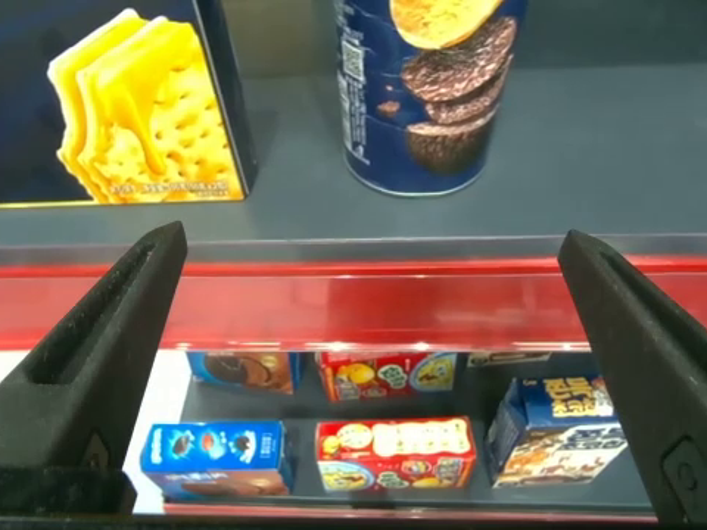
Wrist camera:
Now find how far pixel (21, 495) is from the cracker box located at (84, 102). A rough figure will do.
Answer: 6 in
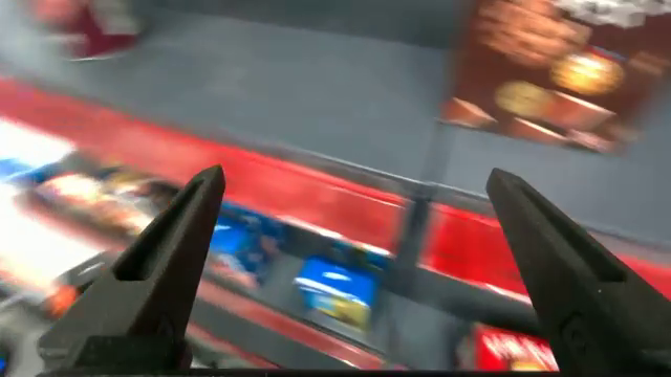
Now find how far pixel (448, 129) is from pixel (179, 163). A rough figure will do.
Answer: 7 in
